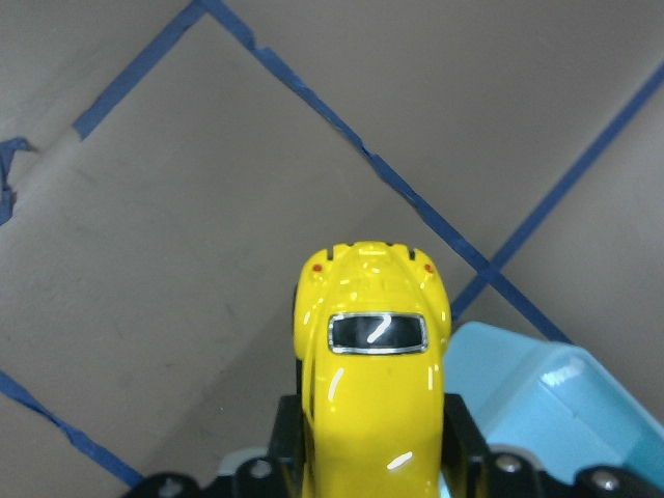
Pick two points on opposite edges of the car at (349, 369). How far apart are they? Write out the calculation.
True size ≈ 4.2 cm
Edges: (298, 369), (442, 369)
Apparent size = 442 − 298 = 144 px
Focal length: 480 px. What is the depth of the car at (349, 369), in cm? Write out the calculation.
Distance from the camera = focal length × true size / apparent size = 480 × 4.2 / 144 = 14.0 cm
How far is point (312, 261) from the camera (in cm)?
15.4
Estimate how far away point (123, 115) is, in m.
0.270
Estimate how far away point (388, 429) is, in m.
0.130
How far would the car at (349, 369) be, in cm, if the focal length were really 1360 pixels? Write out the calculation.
Distance from the camera = focal length × true size / apparent size = 1360 × 4.2 / 144 = 39.7 cm
